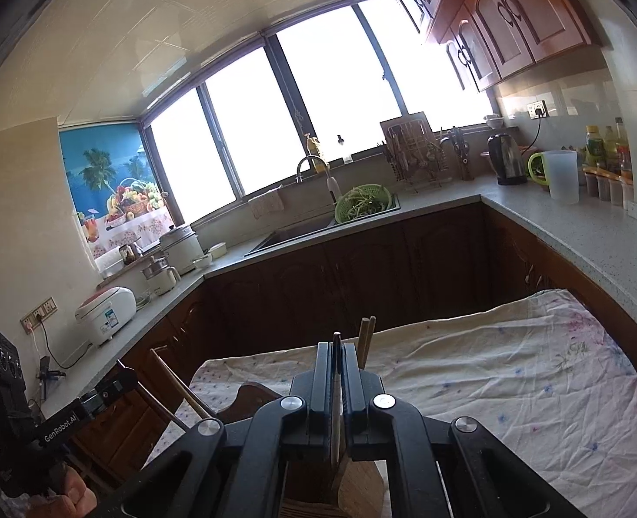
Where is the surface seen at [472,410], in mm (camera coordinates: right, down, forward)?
(189, 184, 250)

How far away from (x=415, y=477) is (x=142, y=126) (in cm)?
277.2

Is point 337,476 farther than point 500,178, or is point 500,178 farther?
point 500,178

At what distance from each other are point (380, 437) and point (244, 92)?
2.174m

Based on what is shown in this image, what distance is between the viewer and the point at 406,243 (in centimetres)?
108.5

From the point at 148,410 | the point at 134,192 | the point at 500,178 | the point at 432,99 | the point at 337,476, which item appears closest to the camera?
the point at 337,476

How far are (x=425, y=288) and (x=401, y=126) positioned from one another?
33.24 inches

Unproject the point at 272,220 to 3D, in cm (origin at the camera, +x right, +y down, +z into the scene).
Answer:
(-30.7, -26.1, 177.9)

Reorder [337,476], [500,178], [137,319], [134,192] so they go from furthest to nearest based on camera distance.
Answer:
[134,192] > [137,319] > [500,178] > [337,476]

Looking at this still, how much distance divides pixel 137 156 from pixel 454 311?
2.581 metres

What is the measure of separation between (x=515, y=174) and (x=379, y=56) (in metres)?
1.191

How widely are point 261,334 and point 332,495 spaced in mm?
1409

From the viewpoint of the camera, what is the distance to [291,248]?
47.57 inches

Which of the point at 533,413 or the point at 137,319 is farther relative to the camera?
the point at 137,319

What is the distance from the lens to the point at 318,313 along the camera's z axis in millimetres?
1324

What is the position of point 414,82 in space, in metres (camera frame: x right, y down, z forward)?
(0.603, -1.177, 1.407)

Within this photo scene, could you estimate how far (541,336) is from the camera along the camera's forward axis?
0.933 ft

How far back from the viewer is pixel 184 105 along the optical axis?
70.45 inches

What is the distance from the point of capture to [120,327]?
1034 mm

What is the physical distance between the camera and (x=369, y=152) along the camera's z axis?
1583 mm

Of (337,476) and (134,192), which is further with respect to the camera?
(134,192)

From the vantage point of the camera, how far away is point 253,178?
1937mm

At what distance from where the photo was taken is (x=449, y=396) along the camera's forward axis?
0.940 ft
